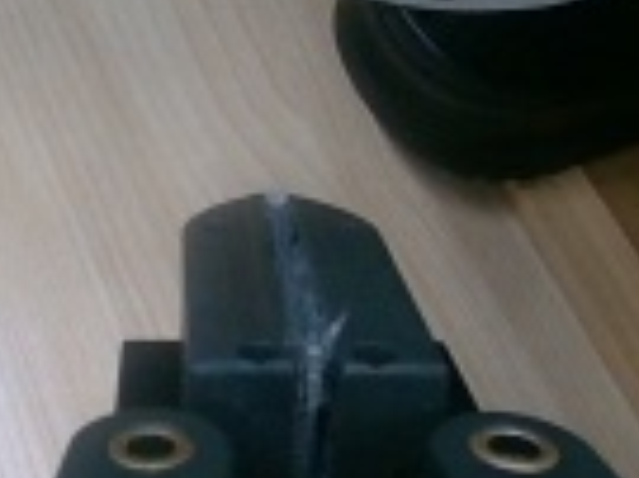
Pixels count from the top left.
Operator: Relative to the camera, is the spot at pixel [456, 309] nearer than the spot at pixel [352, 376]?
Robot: no
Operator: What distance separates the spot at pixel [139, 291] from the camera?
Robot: 29.8cm
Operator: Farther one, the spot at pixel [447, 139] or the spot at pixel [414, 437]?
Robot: the spot at pixel [447, 139]
